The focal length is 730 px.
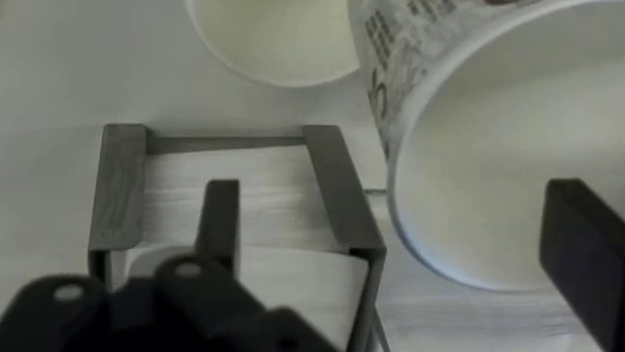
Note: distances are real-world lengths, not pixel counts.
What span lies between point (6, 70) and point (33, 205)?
9.3cm

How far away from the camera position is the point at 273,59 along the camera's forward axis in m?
0.298

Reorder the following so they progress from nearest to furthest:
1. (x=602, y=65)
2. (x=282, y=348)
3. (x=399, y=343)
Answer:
(x=282, y=348), (x=602, y=65), (x=399, y=343)

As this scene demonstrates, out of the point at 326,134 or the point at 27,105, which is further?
the point at 326,134

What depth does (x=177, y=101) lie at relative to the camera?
16.02 inches

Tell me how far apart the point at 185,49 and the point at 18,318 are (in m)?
0.298

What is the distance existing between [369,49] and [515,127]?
4.9cm

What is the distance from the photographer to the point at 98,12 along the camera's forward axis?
0.368 metres

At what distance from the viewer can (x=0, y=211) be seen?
432 millimetres

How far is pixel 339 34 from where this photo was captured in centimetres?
31.2

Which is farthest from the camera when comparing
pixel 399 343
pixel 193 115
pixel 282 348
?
pixel 193 115

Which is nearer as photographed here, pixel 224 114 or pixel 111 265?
pixel 111 265

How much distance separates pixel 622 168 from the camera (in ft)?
0.694

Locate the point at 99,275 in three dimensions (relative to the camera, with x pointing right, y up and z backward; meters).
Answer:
(-0.099, -0.046, -0.335)

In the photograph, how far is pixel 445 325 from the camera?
40.3 cm

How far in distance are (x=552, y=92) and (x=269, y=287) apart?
206 mm

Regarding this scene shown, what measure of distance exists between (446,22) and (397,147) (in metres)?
0.033

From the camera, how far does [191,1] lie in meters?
0.255

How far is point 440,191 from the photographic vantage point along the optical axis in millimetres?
202

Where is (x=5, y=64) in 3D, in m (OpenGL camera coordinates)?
(-0.164, 0.059, -0.375)

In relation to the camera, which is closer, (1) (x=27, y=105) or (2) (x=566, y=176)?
(2) (x=566, y=176)

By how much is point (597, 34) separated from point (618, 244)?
79 mm

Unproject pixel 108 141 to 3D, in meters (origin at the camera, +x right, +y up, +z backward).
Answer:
(-0.113, 0.019, -0.393)
